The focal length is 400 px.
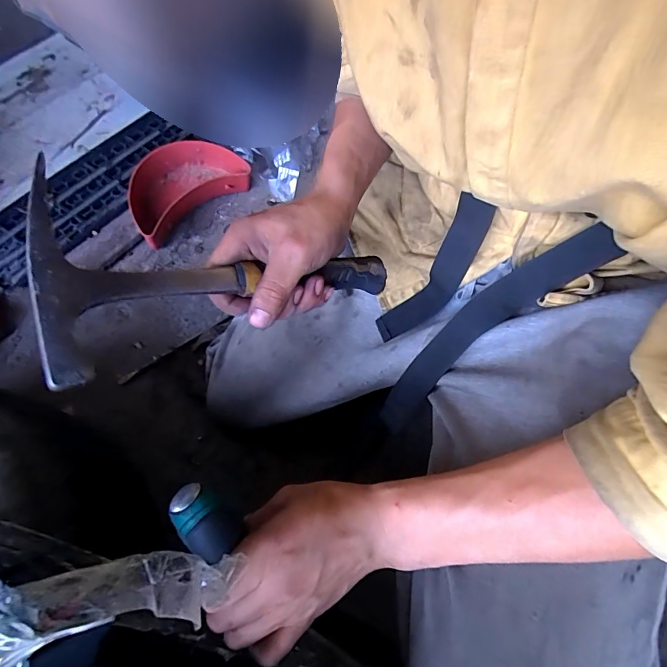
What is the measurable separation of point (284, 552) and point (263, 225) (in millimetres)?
220

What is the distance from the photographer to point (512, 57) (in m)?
0.187

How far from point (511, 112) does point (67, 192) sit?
91.9 cm

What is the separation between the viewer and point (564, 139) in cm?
20.7

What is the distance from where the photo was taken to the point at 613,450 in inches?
8.31

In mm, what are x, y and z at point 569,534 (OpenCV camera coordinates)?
(127, 108, 216)

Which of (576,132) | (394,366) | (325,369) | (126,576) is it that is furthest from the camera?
(325,369)

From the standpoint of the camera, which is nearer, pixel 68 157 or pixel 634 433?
pixel 634 433

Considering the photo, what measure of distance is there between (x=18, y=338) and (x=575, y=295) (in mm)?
852

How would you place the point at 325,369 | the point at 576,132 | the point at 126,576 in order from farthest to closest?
the point at 325,369, the point at 576,132, the point at 126,576

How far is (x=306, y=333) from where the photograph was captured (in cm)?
47.6

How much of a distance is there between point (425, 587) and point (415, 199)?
0.344m

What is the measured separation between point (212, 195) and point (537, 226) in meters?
0.682

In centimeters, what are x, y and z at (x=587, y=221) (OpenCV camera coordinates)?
(20.4, -9.0, 32.1)

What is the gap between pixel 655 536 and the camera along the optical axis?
0.192 m

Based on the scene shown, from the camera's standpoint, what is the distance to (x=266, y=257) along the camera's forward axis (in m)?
0.298

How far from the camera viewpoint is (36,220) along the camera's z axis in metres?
0.219

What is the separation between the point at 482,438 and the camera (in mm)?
318

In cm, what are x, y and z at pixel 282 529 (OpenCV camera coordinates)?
(-3.2, 12.2, 25.0)

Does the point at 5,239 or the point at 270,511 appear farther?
the point at 5,239

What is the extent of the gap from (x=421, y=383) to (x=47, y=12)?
3.371ft

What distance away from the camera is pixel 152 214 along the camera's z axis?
0.798 meters
